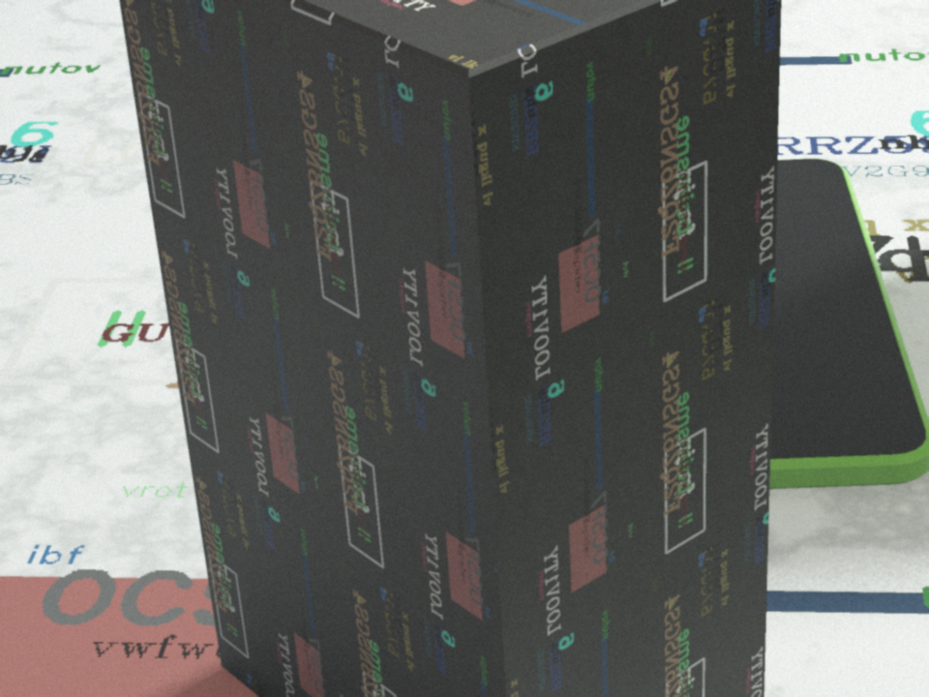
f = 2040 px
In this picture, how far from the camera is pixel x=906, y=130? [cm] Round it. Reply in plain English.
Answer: The scene depth at pixel x=906, y=130 is 63 cm.
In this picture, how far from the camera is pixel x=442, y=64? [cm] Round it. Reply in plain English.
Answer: The scene depth at pixel x=442, y=64 is 28 cm.
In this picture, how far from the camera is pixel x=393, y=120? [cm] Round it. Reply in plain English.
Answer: The scene depth at pixel x=393, y=120 is 30 cm.
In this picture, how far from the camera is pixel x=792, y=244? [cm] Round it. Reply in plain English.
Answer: The scene depth at pixel x=792, y=244 is 55 cm.
